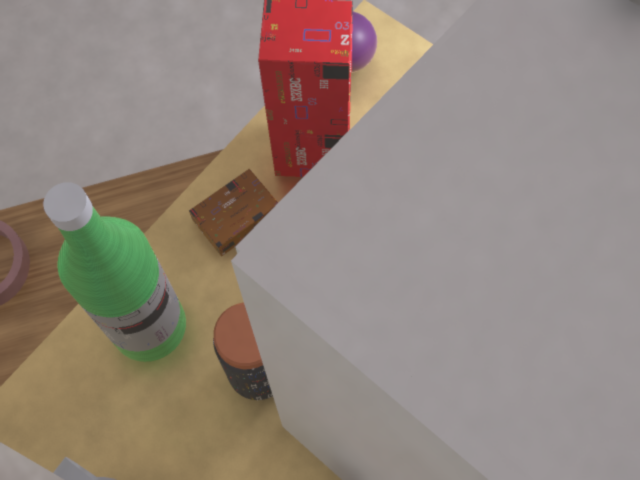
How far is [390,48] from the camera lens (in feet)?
3.385

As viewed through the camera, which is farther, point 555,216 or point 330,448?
point 330,448

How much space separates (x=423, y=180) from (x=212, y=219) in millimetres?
488

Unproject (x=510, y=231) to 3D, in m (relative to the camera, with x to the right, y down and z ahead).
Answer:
(0.095, -0.004, 0.458)

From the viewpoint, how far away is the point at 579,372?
43.1 cm

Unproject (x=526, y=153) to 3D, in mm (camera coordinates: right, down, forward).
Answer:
(107, -45, 474)

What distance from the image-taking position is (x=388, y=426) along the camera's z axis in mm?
488

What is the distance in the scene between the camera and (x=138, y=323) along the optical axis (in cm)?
79.4

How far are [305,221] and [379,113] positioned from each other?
0.239 ft

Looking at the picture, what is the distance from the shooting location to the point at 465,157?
47.3cm

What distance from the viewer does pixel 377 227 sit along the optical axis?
0.460m

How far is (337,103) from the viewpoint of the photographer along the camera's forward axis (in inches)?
32.53

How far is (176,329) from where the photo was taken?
879 mm

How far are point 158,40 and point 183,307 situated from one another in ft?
3.966

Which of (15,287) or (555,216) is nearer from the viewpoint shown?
(555,216)

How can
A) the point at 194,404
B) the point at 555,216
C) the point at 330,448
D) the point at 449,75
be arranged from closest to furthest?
the point at 555,216 < the point at 449,75 < the point at 330,448 < the point at 194,404

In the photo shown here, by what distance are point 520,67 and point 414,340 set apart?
16.4 cm
